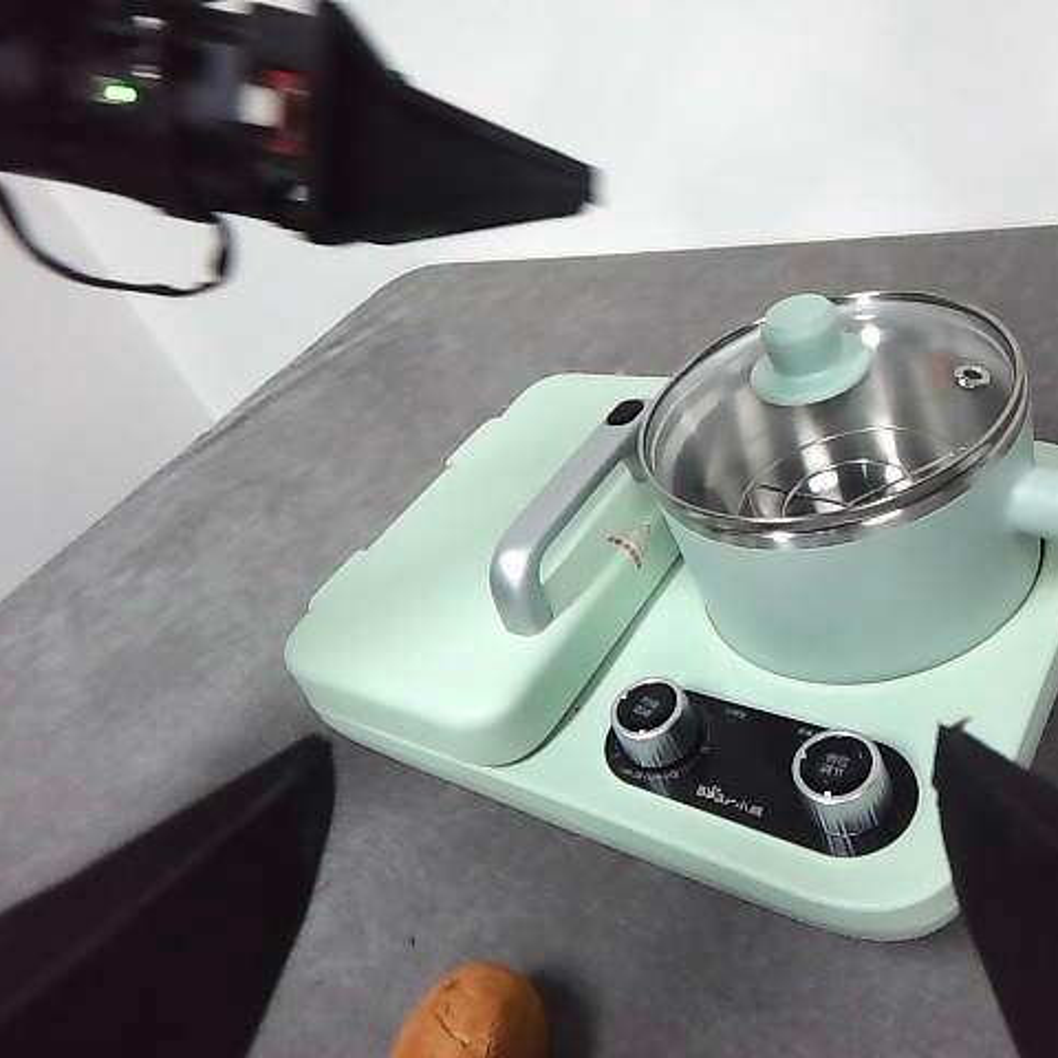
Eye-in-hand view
If the picture were gradually cropped from its left side, which of the lid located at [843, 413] or the potato would survive longer?
a. the potato b. the lid
b
If the screen darkens row by row starting at the top, which of the potato or the lid goes dark first?
a. the potato b. the lid
b
To push the lid closer to the potato, which way in the camera image should the gripper shove it, right or left?
a. right b. left
b
